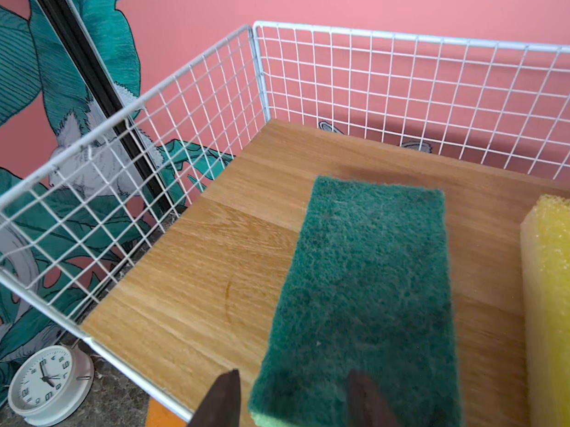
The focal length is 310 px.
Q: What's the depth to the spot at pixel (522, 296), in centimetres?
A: I'd estimate 14.1cm.
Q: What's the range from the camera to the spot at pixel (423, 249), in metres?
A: It's 0.137m away.
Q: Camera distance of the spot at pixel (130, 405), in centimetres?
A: About 53.1cm from the camera.
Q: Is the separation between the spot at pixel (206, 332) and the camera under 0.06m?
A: no
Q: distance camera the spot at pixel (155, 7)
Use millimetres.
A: About 472mm.
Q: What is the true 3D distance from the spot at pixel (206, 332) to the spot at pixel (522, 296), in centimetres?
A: Roughly 14.8cm.
